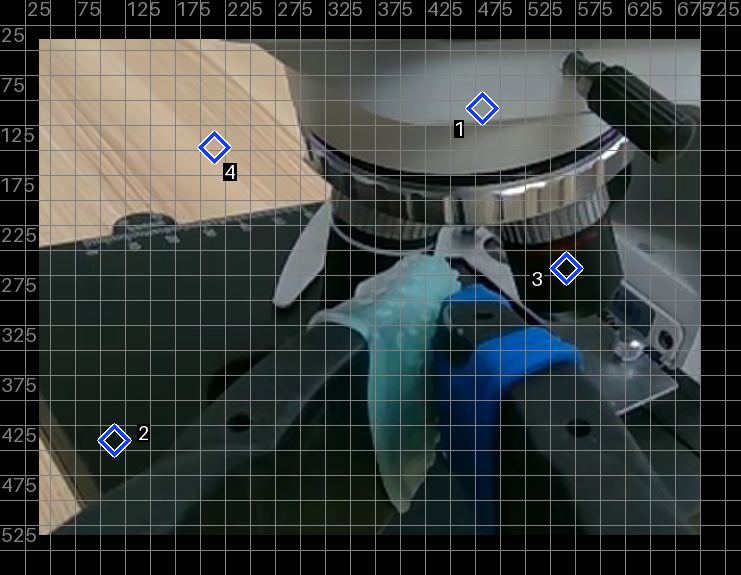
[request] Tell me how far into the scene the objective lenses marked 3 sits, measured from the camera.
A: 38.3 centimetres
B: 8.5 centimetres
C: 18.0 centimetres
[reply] C
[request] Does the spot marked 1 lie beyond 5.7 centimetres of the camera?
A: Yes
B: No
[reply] A
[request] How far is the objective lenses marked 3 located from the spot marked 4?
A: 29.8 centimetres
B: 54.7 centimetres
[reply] B
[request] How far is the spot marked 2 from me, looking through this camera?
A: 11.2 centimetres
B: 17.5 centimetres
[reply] B
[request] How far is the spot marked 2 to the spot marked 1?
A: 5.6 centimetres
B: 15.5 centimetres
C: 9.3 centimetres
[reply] C
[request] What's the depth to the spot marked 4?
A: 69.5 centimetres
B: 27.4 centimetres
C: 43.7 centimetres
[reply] A
